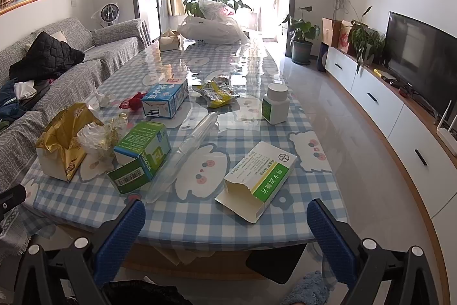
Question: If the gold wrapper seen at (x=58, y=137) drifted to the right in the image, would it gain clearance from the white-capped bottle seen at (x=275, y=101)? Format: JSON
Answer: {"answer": "no"}

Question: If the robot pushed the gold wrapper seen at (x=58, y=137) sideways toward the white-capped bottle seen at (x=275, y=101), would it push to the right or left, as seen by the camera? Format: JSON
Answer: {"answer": "right"}

